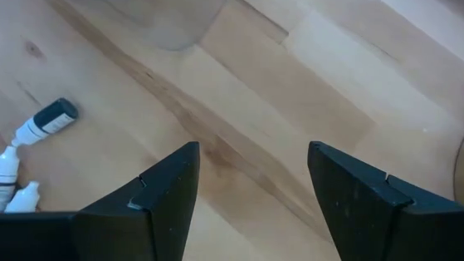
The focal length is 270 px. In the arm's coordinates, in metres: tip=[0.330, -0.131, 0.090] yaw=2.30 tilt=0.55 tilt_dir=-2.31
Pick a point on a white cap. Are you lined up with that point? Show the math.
White cap: at (24, 202)
Where the gripper would land: (256, 160)
Error right in the image ~ -0.166 m
Error up in the image ~ -0.031 m
Image right, in the arm's axes = (cos(yaw), sin(yaw)) = (cos(2.30), sin(2.30)) = (-0.666, 0.746)
Image up, in the arm's axes = (-sin(yaw), cos(yaw)) = (-0.746, -0.666)
Move = error right * image right + error up * image up = -0.166 * (-0.666, 0.746) + (-0.031) * (-0.746, -0.666) = (0.134, -0.103) m
Goal = tip + move = (0.330, -0.131) + (0.134, -0.103) = (0.464, -0.234) m
Distance to move = sqrt(0.134**2 + (-0.103)**2) = 0.169 m
Lined up (within 0.02 m)? 0.169 >= 0.02, so no
